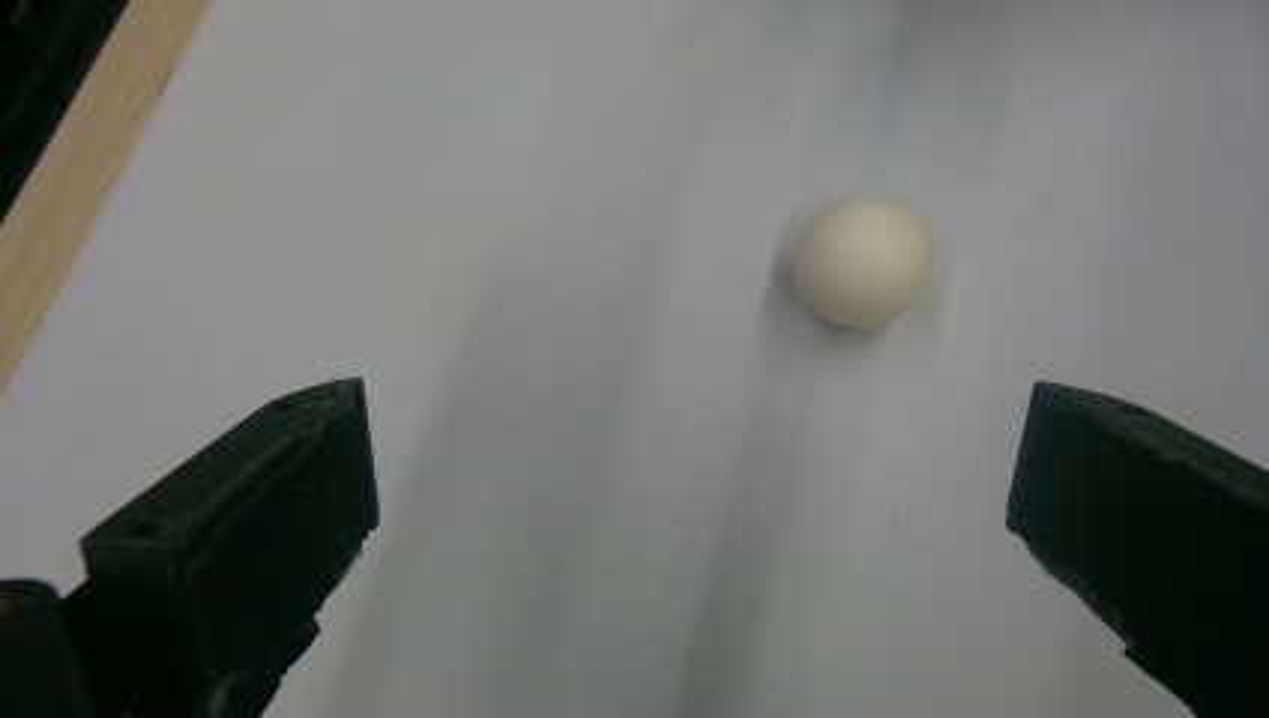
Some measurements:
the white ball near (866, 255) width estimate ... 39 mm
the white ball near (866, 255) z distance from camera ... 188 mm
